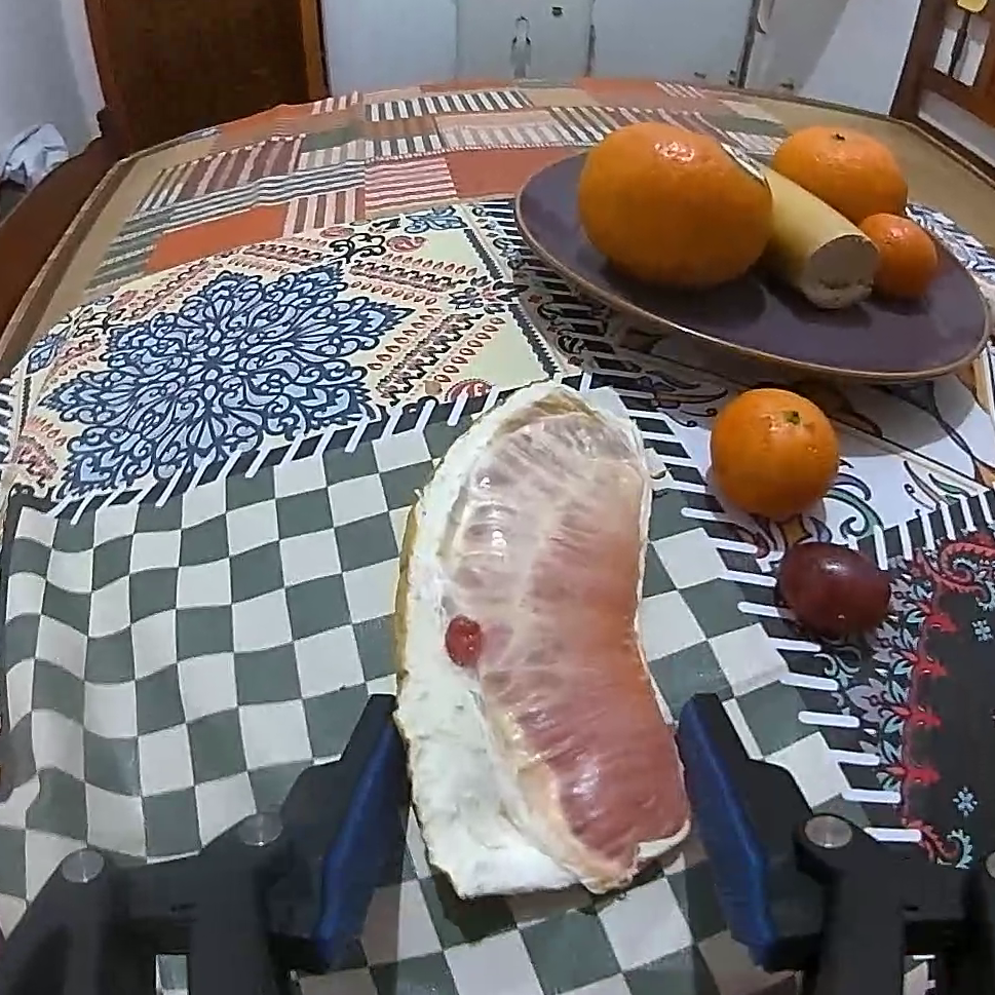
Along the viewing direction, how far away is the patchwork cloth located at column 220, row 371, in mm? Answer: 195
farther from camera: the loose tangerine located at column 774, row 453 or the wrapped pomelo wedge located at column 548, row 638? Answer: loose tangerine
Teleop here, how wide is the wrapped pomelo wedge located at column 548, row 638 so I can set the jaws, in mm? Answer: 48
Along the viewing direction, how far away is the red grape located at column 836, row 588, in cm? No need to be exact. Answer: 13
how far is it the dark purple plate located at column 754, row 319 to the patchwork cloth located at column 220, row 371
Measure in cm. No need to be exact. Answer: 19
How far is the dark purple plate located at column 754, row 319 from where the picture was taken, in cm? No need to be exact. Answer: 20
